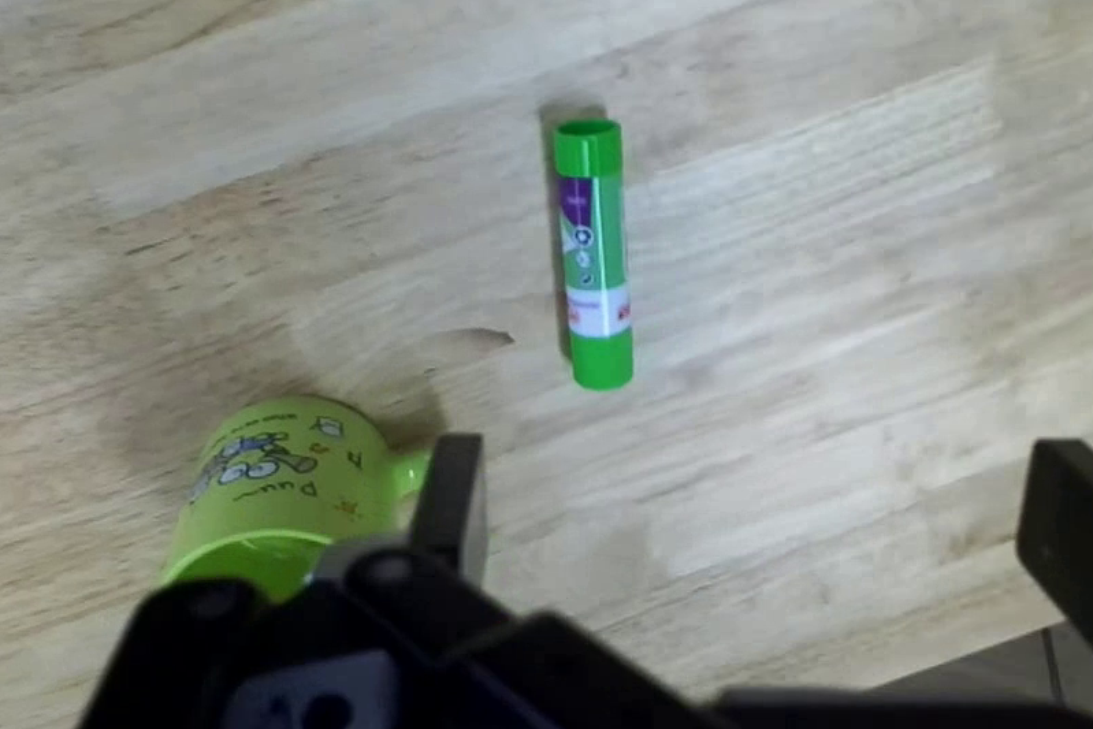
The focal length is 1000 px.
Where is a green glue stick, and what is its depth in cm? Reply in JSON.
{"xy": [587, 140], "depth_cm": 36.2}
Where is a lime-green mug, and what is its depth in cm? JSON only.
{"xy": [301, 475], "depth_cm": 36.3}
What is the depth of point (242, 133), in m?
0.367
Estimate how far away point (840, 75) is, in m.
0.391
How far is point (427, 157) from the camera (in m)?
0.381
